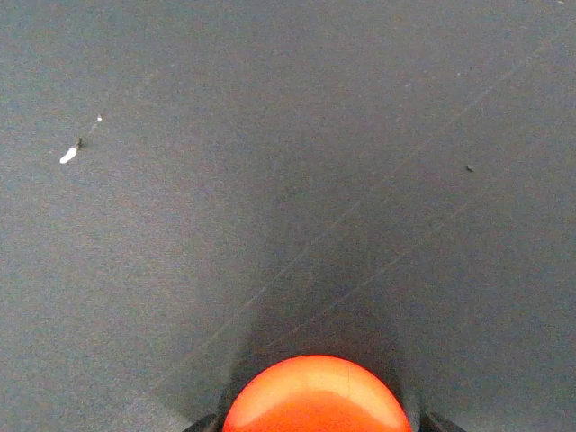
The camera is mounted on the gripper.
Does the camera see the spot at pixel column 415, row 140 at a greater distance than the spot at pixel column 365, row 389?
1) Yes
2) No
1)
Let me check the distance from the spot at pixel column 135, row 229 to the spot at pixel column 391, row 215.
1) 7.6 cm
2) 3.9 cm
1)
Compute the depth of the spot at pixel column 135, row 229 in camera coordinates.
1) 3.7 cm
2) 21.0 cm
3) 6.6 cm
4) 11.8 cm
4)
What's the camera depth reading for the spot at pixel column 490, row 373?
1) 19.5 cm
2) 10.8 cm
2)
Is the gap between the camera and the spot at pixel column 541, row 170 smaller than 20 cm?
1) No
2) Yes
2)
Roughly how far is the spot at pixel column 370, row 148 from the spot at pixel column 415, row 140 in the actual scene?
1.4 cm
